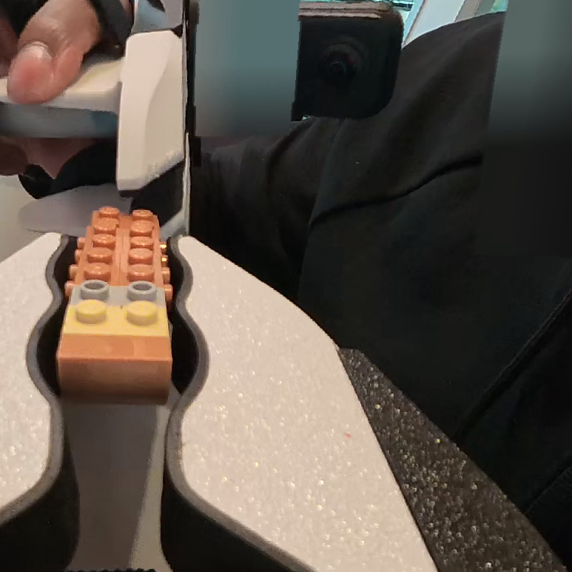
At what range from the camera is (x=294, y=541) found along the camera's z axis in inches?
2.67

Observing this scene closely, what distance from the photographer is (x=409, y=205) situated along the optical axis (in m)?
0.352

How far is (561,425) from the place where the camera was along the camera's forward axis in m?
0.259

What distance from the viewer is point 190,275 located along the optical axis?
10.9 centimetres

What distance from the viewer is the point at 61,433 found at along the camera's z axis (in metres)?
0.072

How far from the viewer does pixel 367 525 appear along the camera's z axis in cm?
7.2

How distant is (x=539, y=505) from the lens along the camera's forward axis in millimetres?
252
